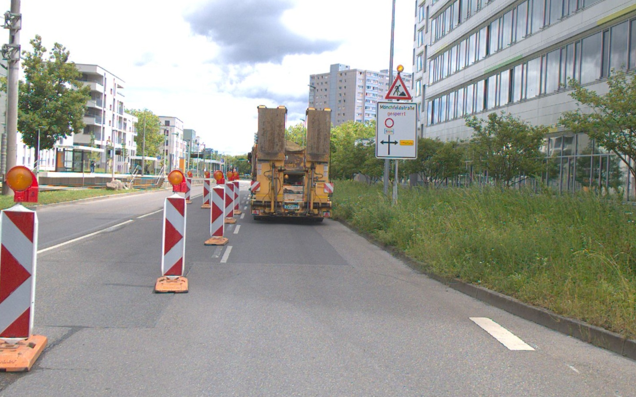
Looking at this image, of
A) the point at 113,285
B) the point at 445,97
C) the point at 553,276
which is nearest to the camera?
the point at 553,276

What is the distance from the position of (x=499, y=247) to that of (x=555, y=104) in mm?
25356

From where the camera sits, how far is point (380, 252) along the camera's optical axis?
14394 mm

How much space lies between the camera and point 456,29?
5147 cm

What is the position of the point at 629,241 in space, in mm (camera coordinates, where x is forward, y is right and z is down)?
(8475, 3785, 494)

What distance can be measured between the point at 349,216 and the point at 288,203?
6.95ft

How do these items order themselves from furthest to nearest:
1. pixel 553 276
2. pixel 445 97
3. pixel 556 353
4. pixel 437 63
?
pixel 437 63
pixel 445 97
pixel 553 276
pixel 556 353

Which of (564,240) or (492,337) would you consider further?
(564,240)

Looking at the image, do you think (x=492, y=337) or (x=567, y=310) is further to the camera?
(x=567, y=310)

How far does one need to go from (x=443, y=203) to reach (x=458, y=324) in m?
8.53

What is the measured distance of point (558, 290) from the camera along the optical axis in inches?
317

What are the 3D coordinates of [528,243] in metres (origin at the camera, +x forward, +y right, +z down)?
(9.70, 2.93, 0.59)

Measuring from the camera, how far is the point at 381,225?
53.9 ft

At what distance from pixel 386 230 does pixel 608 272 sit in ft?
24.8

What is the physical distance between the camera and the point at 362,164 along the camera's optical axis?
48257mm

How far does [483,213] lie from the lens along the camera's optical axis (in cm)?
1376

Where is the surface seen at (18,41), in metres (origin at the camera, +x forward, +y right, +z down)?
(29.47, -12.58, -6.30)

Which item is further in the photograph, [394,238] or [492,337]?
[394,238]

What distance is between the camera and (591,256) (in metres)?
9.05

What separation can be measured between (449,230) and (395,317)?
18.2 feet

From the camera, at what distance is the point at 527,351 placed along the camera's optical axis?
643 centimetres

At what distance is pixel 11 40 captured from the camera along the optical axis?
29.5 meters

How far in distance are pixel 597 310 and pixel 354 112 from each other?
45.9 feet
